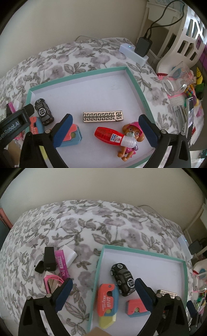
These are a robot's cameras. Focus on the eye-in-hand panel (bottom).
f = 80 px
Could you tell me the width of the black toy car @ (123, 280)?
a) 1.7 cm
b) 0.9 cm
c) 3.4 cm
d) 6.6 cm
c
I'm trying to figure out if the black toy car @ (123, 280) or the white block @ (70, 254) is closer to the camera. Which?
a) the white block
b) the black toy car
b
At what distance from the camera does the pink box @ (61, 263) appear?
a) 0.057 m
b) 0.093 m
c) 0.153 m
c
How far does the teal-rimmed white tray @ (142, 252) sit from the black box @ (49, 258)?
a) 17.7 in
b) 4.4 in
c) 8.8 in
c
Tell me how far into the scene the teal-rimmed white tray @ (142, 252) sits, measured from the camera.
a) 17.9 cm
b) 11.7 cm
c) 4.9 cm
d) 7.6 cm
a
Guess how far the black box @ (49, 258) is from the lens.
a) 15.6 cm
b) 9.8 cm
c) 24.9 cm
a
